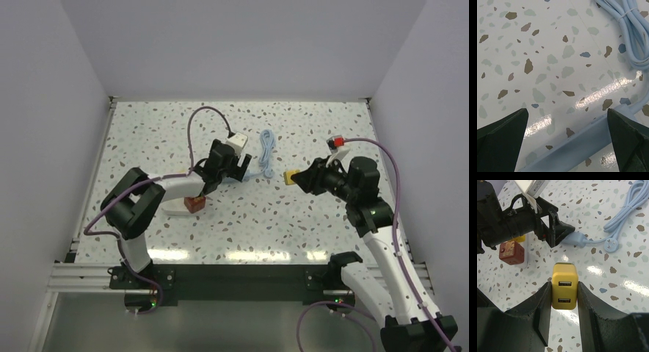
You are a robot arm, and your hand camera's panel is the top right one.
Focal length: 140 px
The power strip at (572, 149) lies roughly 0.046 m from the fingertips.
